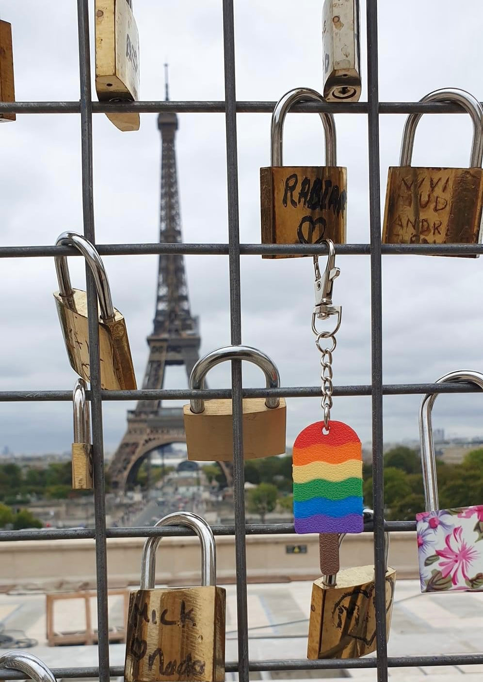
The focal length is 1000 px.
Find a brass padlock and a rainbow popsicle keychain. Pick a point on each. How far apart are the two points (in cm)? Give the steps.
Brass padlock: at (302, 187), depth ≈ 35.3 cm
Rainbow popsicle keychain: at (328, 446), depth ≈ 35.4 cm
Gap across the image ≈ 9.2 cm
Depth gap = 35.4 - 35.3 = 0.1 cm
Distance = √(gap across the image² + depth gap²) = √(9.2² + 0.1²) = 9.2 cm
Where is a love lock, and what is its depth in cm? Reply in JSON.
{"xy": [347, 610], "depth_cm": 36.5}
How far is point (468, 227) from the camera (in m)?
0.364
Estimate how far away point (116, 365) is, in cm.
35.8
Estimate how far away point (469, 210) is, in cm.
36.2
